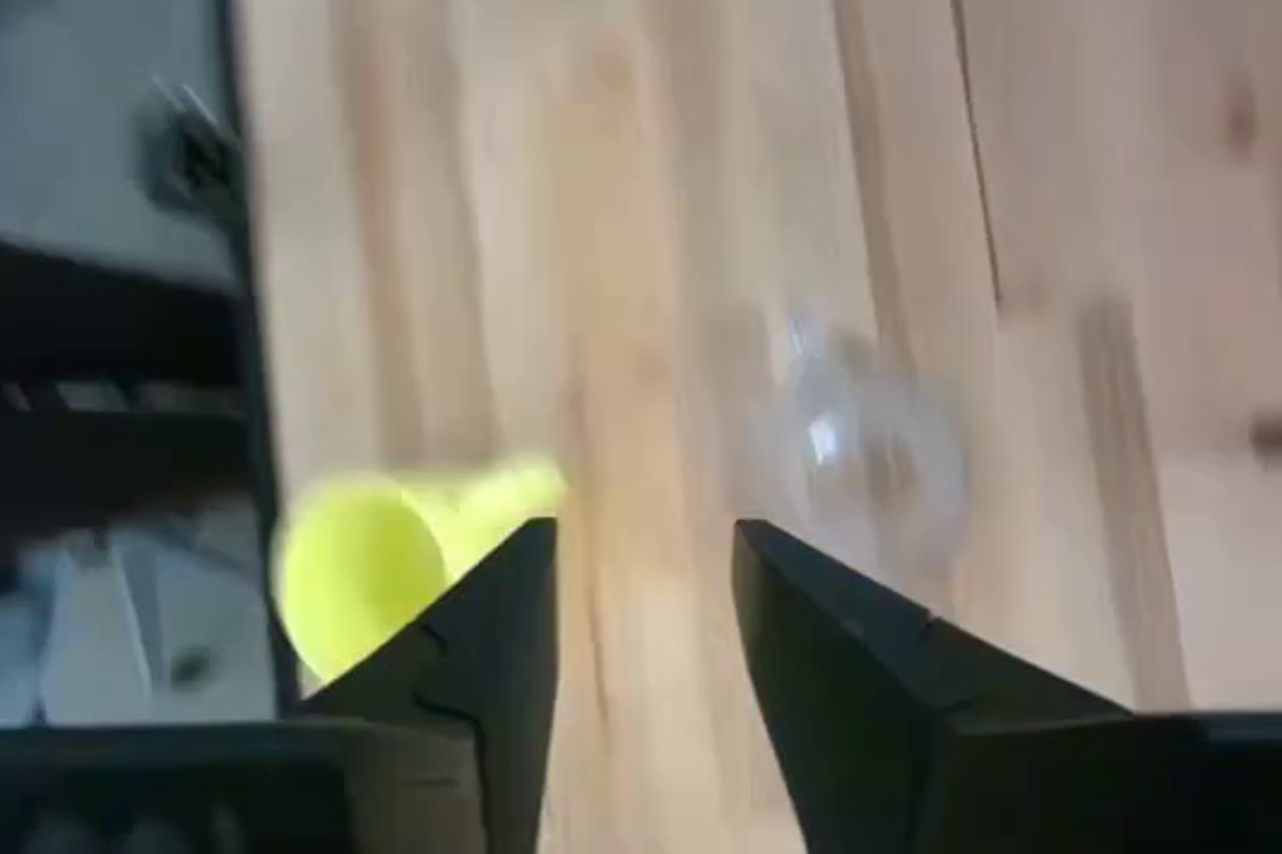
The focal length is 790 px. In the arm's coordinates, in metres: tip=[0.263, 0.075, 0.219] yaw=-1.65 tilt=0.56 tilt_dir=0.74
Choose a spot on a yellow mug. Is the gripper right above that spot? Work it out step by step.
Yellow mug: pixel (376, 566)
Going straight down, the gripper lands at: (855, 473)
Gap right in the picture: about -0.206 m
Gap up in the picture: about -0.045 m
Picture right, in the arm's axes = (cos(yaw), sin(yaw)) = (cos(-1.65), sin(-1.65)) = (-0.079, -0.997)
Picture up, in the arm's axes = (-sin(yaw), cos(yaw)) = (0.997, -0.079)
Move = gap right * picture right + gap up * picture up = -0.206 * (-0.079, -0.997) + (-0.045) * (0.997, -0.079) = (-0.029, 0.209) m
Target = tip + move = (0.263, 0.075) + (-0.029, 0.209) = (0.234, 0.284) m
Distance to move = sqrt((-0.029)^2 + 0.209^2) = 0.211 m
Lined up (within 0.02 m)? 0.211 >= 0.02, so no
